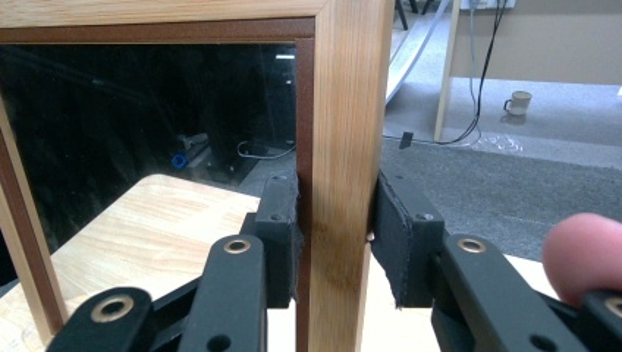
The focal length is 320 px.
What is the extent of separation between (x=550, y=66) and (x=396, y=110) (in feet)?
2.54

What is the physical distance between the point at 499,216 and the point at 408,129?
0.67 metres

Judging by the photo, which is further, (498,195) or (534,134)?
(534,134)

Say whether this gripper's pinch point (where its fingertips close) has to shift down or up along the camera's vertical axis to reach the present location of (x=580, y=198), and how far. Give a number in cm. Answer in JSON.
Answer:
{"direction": "down", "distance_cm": 8.0}

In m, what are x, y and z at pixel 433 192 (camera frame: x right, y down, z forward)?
(0.503, 0.070, 1.302)

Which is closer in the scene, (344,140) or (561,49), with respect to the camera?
(344,140)

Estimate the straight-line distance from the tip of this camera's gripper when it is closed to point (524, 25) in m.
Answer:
1.36

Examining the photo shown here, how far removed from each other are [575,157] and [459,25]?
75.8 cm

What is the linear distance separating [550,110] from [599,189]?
1.906 ft

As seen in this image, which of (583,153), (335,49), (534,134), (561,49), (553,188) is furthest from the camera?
(534,134)

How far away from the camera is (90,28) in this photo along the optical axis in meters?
0.11

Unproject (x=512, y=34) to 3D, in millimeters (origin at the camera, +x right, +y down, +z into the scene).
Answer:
(736, -514, 1150)

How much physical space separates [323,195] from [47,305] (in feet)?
0.75

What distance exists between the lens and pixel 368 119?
8.3cm

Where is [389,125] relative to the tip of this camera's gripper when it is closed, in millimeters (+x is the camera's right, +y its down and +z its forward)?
(420, -279, 1619)

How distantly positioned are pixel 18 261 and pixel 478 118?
183.8 cm

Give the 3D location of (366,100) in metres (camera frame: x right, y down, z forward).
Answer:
(0.014, -0.019, 0.082)

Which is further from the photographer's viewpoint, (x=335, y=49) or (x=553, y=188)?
(x=553, y=188)

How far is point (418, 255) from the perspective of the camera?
7.5 centimetres

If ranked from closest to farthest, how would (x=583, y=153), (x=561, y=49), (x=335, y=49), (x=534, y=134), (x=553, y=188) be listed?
(x=335, y=49) < (x=561, y=49) < (x=553, y=188) < (x=583, y=153) < (x=534, y=134)

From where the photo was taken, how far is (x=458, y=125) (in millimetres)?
1628

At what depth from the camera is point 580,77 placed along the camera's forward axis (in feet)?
3.77

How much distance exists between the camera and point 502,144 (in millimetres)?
1475

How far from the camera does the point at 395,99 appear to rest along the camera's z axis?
6.346ft

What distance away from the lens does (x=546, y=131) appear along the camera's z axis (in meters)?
1.50

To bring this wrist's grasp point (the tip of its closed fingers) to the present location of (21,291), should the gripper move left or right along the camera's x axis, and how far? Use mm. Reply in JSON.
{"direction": "left", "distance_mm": 341}

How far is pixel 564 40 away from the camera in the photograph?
1.10 meters
